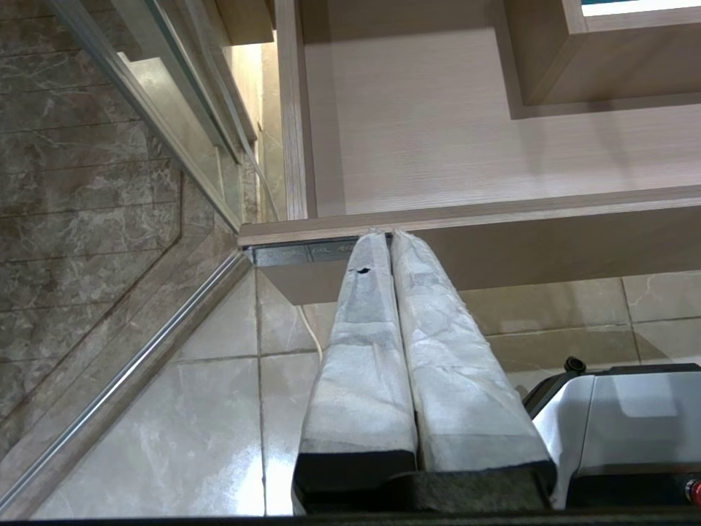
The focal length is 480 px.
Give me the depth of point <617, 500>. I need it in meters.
around 0.458 m
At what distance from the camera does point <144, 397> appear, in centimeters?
around 70.6 cm
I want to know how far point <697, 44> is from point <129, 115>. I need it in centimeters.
around 81.5 cm
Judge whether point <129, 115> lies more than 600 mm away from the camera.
yes
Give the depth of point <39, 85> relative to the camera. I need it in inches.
around 33.2 in
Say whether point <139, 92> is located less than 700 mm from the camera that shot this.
yes
